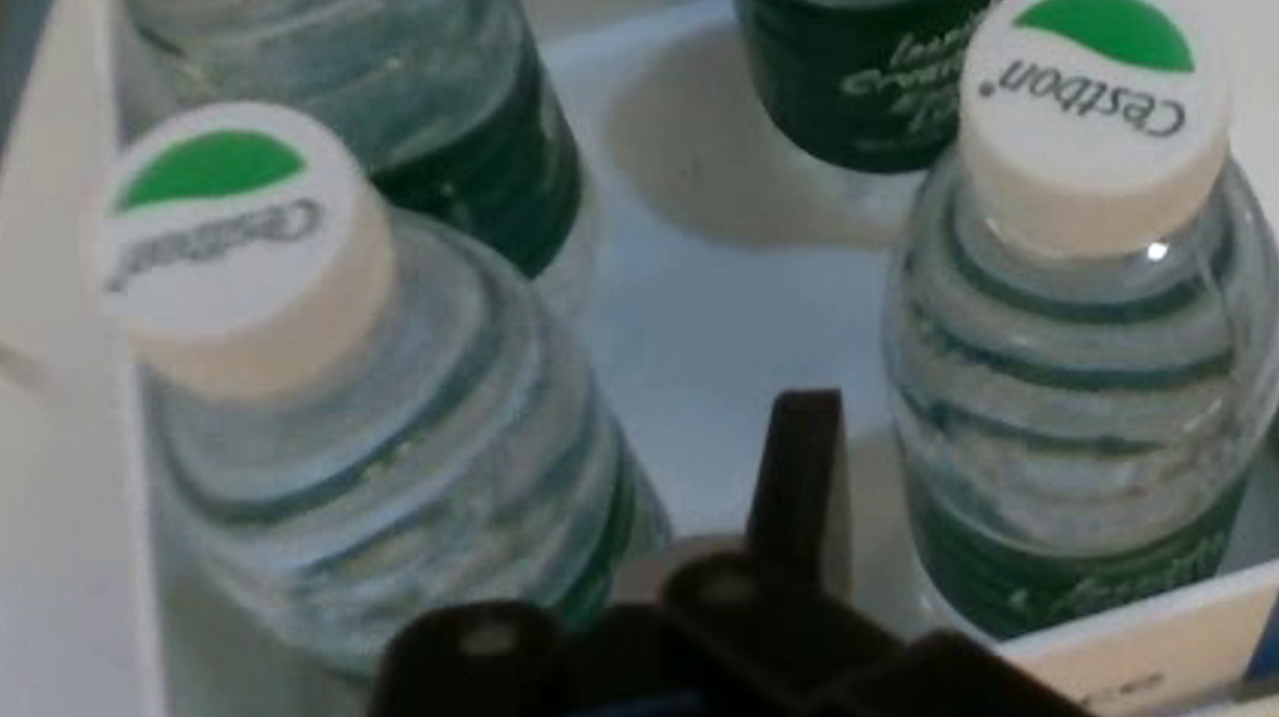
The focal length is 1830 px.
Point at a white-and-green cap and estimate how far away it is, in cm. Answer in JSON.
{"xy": [1098, 89], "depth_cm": 21.2}
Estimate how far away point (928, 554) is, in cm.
32.3
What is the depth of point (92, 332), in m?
0.420
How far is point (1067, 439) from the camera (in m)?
0.254
